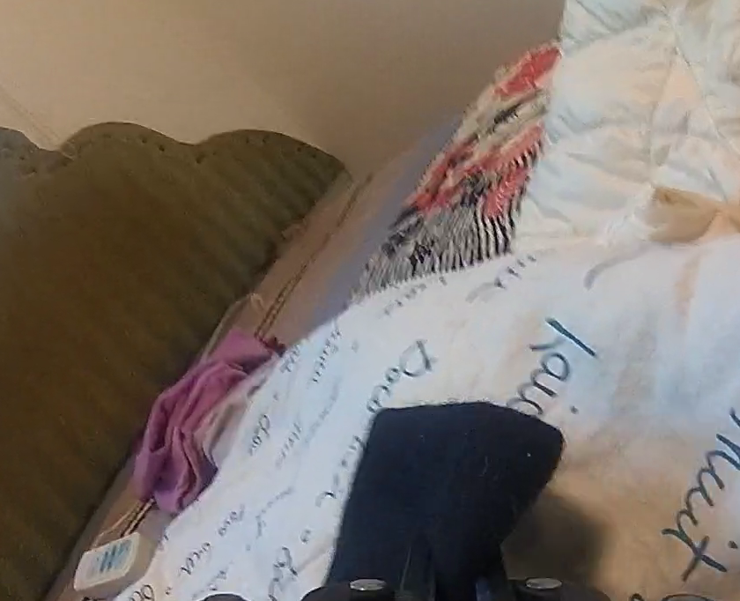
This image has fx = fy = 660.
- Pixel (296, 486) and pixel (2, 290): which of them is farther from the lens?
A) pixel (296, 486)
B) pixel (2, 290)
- B) pixel (2, 290)
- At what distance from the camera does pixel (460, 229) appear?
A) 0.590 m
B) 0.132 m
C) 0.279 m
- A) 0.590 m
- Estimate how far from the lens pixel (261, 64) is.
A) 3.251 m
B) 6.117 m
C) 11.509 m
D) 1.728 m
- D) 1.728 m
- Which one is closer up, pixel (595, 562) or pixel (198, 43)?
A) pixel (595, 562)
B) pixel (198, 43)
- A) pixel (595, 562)
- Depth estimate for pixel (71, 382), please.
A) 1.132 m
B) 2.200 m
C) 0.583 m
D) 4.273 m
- A) 1.132 m
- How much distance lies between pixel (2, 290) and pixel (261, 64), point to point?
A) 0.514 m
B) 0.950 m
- B) 0.950 m
